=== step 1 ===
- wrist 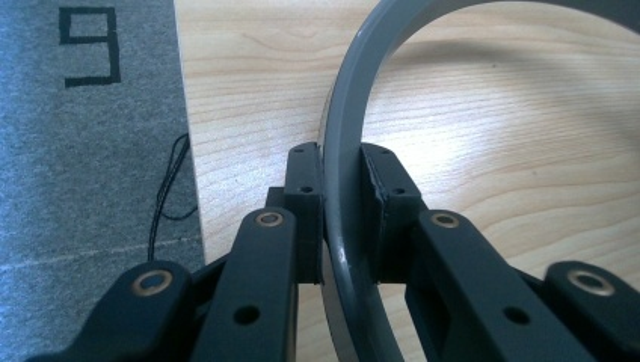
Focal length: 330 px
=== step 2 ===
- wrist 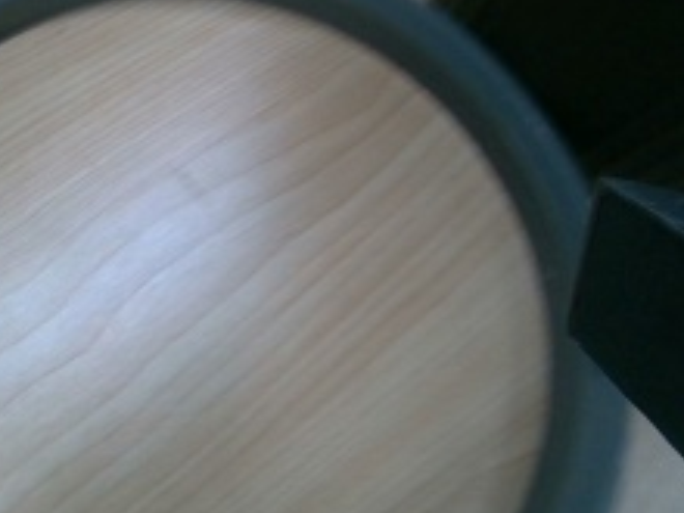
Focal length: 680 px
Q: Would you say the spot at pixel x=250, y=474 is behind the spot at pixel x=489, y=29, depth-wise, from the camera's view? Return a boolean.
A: false
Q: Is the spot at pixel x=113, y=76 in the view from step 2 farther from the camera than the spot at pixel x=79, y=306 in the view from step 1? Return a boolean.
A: false
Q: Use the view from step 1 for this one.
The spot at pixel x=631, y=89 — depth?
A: 22.2 cm
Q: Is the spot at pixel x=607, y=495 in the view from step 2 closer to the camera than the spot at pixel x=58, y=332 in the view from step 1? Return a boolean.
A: true
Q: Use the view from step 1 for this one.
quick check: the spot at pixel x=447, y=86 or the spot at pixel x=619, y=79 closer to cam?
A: the spot at pixel x=447, y=86
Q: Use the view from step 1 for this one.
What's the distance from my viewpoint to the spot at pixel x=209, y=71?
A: 16.3 cm
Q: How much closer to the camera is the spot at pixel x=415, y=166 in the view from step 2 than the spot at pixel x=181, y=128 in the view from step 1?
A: 53.8 cm
